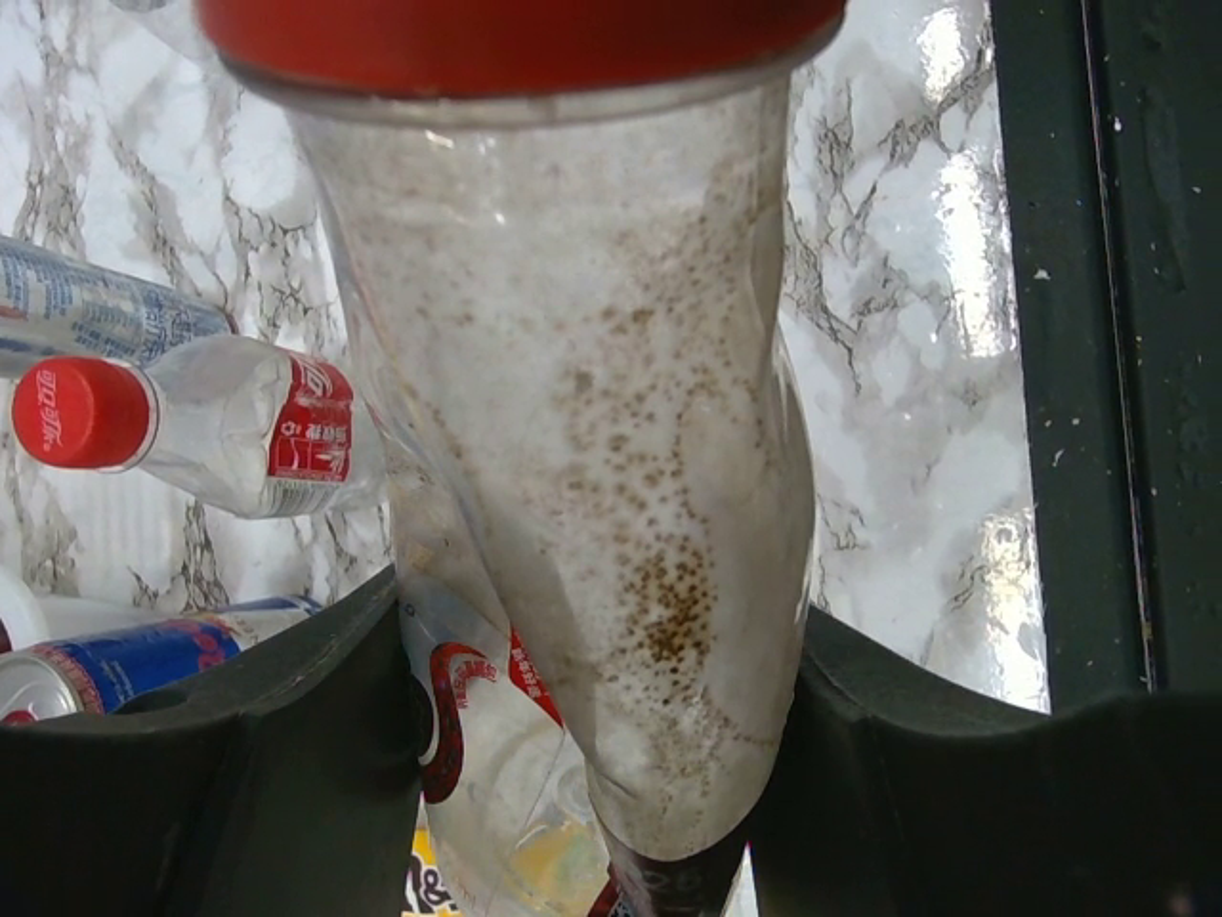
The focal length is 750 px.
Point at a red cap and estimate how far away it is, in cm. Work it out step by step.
Location: (83, 411)
Edges: (82, 358), (82, 467)
Span in pixels = 467 − 358 = 109 px
True span ≈ 2.9 cm
Depth = focal length × true span / span in pixels = 750 × 2.9 / 109 = 20.0 cm
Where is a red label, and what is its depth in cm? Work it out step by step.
Location: (312, 438)
Edges: (307, 480), (317, 362)
Span in pixels = √((317 − 307)² + (480 − 362)²) = 118 px
True span ≈ 4.2 cm
Depth = focal length × true span / span in pixels = 750 × 4.2 / 118 = 26.7 cm
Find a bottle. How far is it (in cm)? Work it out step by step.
Location: (252, 425)
Edges: (185, 489), (227, 336)
Span in pixels = √((227 − 185)² + (489 − 336)²) = 159 px
True span ≈ 5.2 cm
Depth = focal length × true span / span in pixels = 750 × 5.2 / 159 = 24.5 cm
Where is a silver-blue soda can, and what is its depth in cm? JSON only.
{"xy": [65, 306], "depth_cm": 27.8}
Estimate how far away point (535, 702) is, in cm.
9.4
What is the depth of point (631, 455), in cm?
6.0
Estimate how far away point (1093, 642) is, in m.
0.277
